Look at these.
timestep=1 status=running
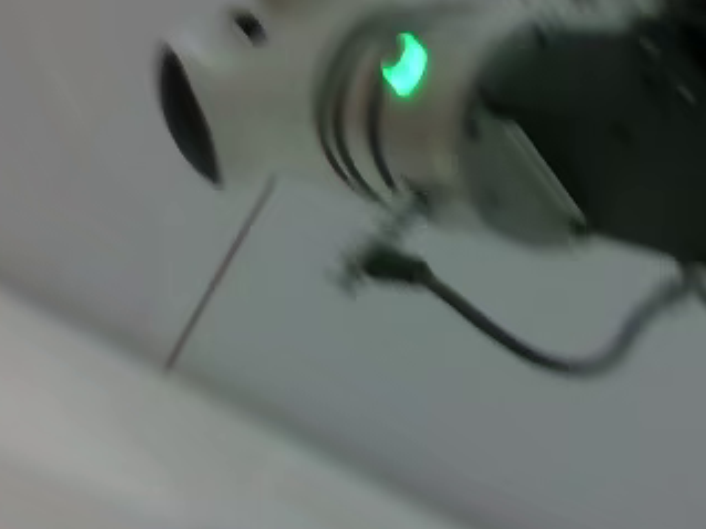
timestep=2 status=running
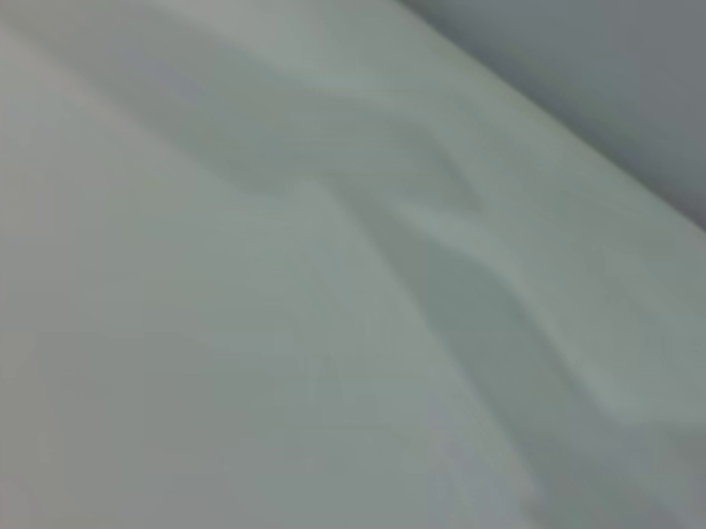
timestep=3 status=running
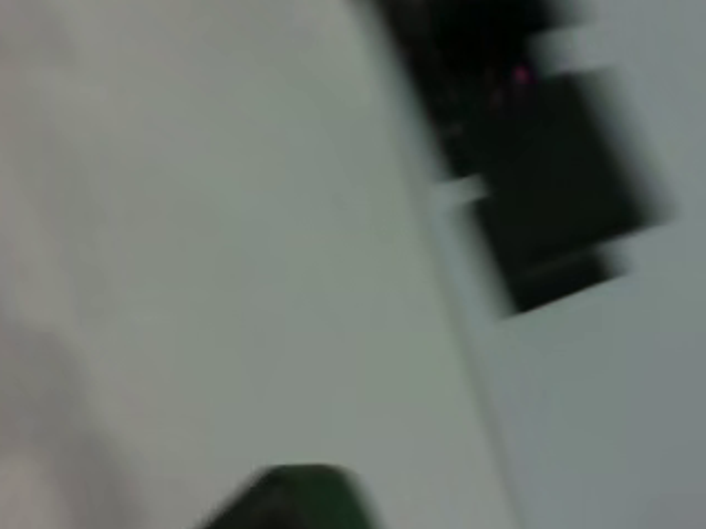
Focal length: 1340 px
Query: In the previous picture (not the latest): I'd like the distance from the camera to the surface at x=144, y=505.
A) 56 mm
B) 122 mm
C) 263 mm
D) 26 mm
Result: C)
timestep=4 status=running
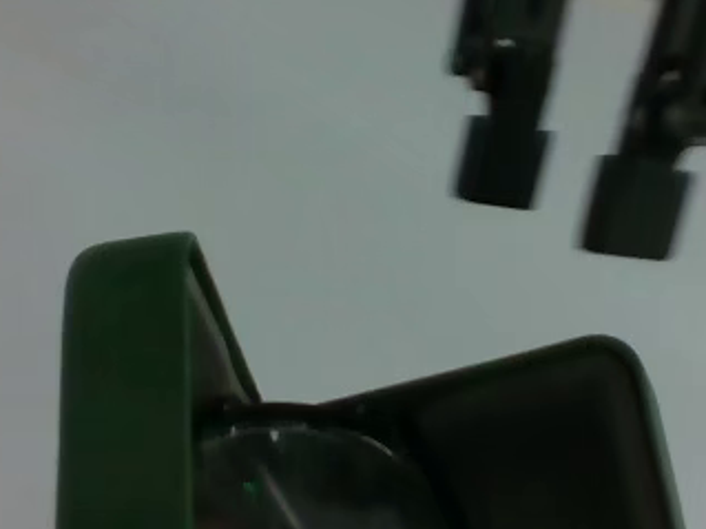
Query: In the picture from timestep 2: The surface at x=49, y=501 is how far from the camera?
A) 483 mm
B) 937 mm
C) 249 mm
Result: C)
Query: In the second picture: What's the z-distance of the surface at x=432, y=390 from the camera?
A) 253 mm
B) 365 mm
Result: B)
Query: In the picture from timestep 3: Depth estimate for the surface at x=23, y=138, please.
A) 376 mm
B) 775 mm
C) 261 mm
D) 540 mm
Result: A)
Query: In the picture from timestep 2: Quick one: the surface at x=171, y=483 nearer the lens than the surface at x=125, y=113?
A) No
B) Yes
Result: B)
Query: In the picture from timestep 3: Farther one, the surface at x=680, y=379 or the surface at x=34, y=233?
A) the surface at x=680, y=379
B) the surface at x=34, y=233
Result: A)
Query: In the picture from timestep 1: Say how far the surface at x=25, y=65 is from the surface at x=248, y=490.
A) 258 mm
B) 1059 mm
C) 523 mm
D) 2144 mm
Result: A)
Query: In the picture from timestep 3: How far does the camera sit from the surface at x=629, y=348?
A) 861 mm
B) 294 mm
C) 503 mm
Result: C)
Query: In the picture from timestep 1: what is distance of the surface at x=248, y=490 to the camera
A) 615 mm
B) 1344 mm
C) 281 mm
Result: A)
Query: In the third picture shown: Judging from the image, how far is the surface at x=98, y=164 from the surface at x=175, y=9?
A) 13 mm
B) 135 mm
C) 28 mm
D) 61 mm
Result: B)
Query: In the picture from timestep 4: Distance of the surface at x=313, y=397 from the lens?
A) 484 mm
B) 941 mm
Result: A)
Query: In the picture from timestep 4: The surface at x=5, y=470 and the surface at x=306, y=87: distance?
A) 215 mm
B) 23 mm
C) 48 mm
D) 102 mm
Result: A)
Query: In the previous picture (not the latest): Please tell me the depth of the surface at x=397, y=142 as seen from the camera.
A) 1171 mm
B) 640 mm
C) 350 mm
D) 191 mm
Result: B)
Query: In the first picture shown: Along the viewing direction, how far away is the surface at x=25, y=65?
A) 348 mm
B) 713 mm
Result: B)
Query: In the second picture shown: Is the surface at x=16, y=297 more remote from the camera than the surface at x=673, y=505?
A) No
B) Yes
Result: A)
